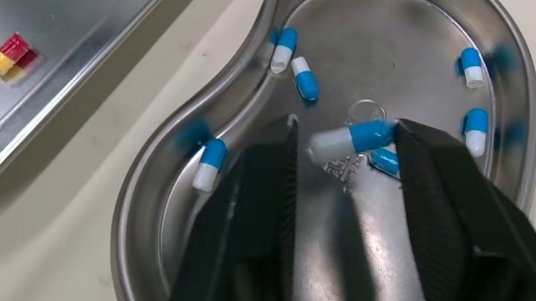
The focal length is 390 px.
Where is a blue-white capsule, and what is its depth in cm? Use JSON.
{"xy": [306, 79], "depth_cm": 15.6}
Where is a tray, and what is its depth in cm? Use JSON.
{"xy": [385, 15], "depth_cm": 18.3}
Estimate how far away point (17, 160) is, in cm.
14.2
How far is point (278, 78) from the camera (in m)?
0.161
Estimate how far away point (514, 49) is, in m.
0.157
